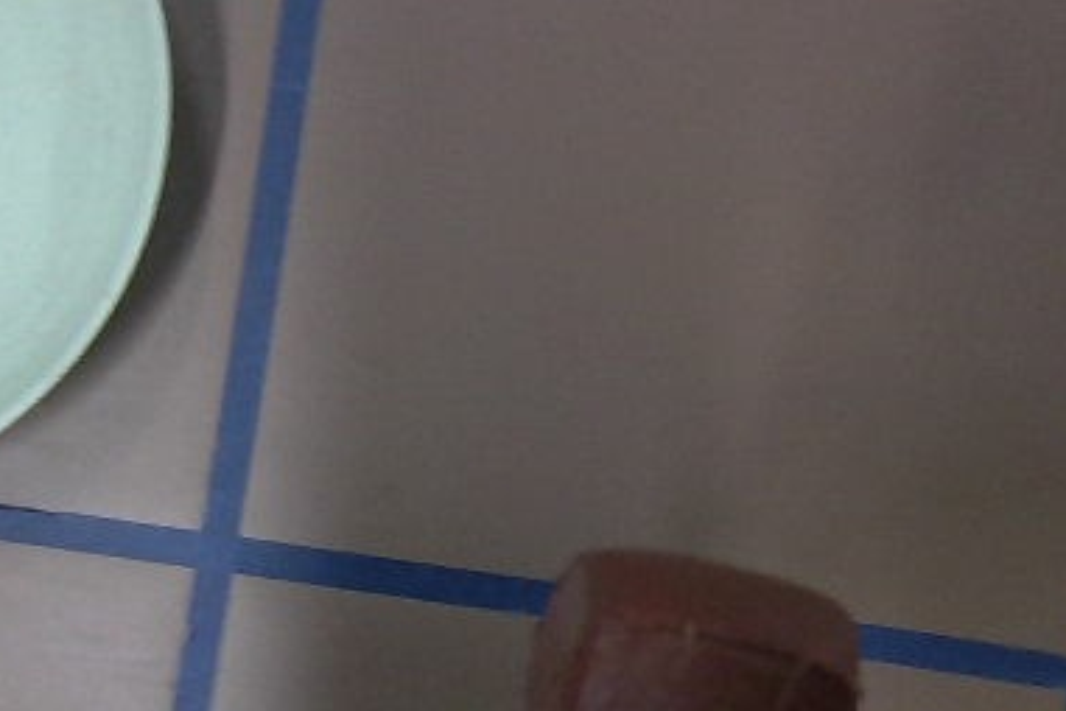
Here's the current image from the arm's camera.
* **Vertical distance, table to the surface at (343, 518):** 0.0 cm
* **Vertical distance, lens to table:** 34.3 cm
